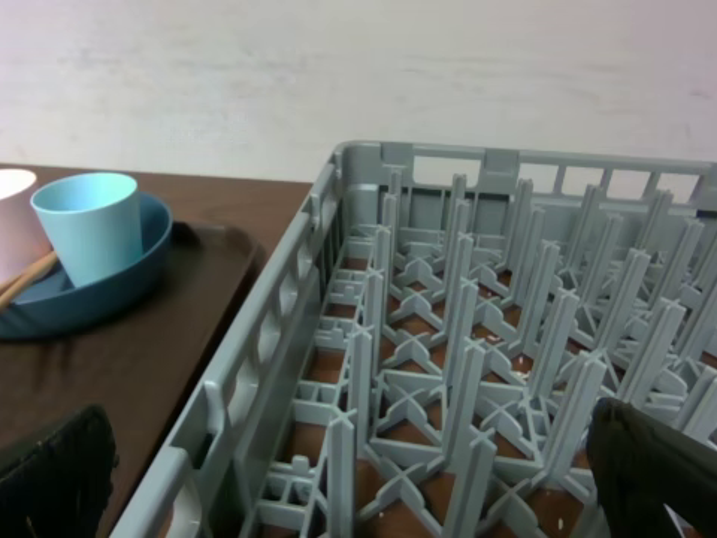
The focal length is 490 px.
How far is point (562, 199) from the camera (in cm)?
44.8
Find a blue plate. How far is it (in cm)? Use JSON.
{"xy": [56, 308], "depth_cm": 33.4}
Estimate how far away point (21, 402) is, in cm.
30.8
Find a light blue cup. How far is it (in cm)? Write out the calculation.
Pixel: (76, 218)
Endpoints: (52, 243), (138, 200)
Apparent span = sqrt((138 - 52)^2 + (243 - 200)^2) = 96 px
Actual span ≈ 7.0 cm
Distance = focal length * actual span / apparent span = 490 * 7.0 / 96 = 35.7 cm
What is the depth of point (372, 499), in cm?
24.7
